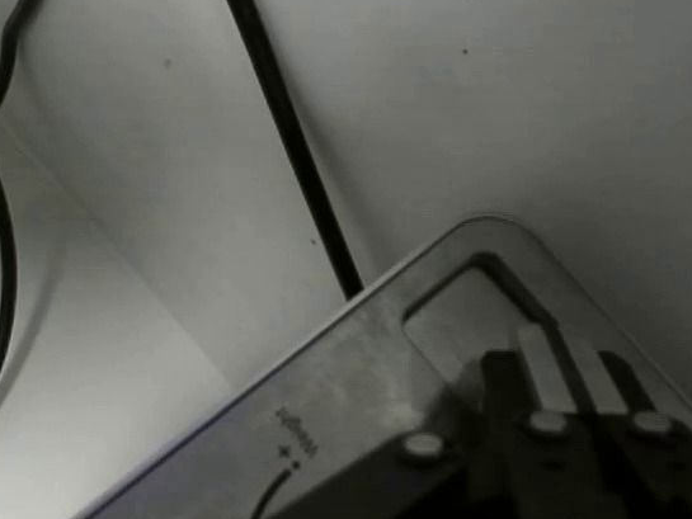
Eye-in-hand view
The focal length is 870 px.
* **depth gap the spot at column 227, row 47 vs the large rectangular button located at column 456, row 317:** 10 cm
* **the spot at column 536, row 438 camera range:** 12 cm
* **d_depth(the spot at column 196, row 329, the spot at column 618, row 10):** 29 cm
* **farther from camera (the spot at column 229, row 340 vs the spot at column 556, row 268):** the spot at column 229, row 340
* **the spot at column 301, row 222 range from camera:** 30 cm
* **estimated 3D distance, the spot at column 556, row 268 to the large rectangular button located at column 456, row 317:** 3 cm
